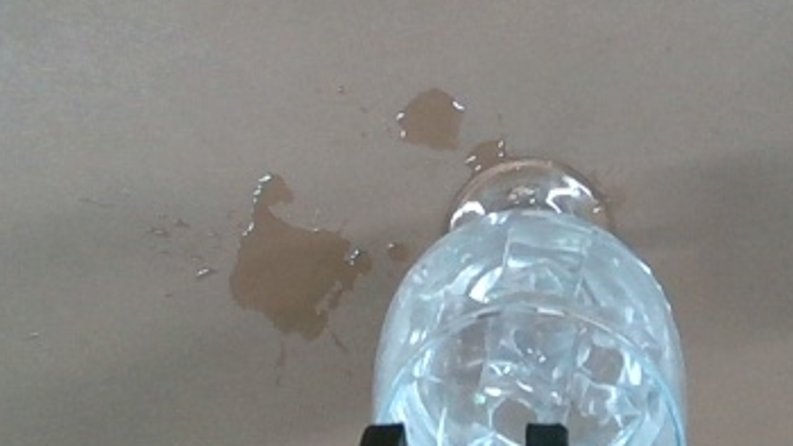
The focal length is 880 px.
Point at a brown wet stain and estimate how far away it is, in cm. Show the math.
Position in the image: (293, 275)
Edge pixels: (246, 231), (339, 299)
Size in the image = sqrt((339 - 246)**2 + (299 - 231)**2) = 115 px
Physical size ~ 4.9 cm
Distance = focal length * physical size / size in the image = 880 * 4.9 / 115 = 37.5 cm
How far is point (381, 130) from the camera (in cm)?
36.6
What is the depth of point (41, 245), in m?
0.374
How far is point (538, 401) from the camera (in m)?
0.186
